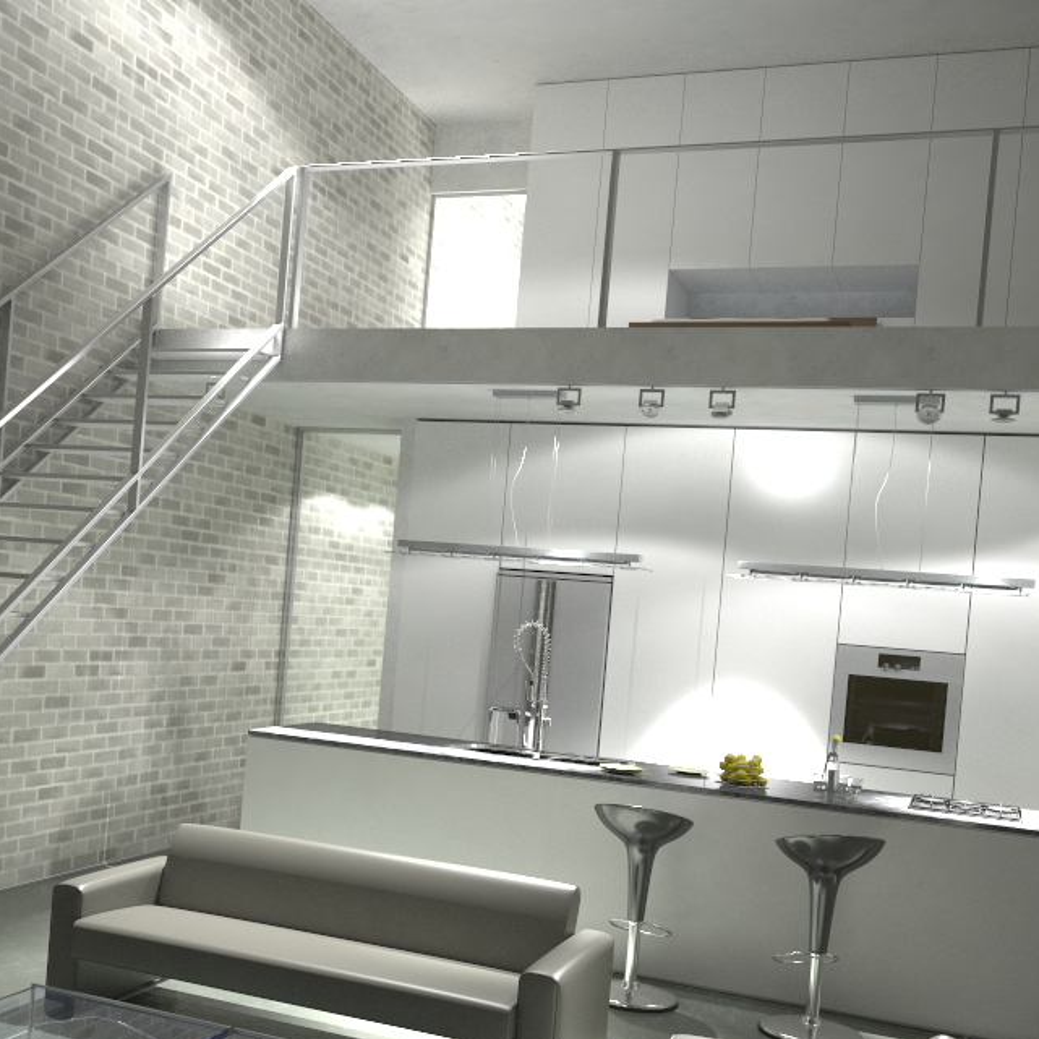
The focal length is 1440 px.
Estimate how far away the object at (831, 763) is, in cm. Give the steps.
Edge pixels: (835, 735), (830, 792)
Physical size ≈ 29.3 cm
Size in the image = sqrt((835 - 830)^2 + (792 - 735)^2) = 57 px
Distance = focal length * physical size / size in the image = 1440 * 29.3 / 57 = 740.2 cm
